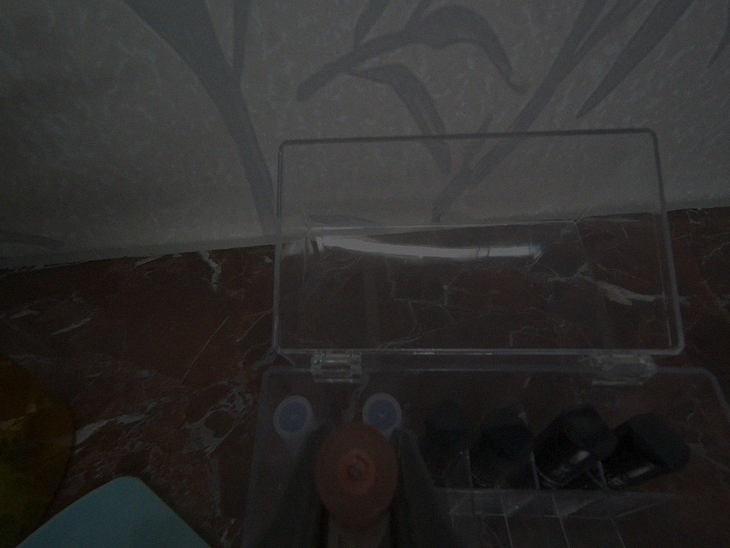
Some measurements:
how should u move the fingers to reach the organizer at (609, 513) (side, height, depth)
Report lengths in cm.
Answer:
It's 14.0 centimeters right, 10.1 centimeters down and 3.3 centimeters forward.
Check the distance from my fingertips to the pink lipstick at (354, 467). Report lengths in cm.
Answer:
Around 3.1 centimeters, I'd say.
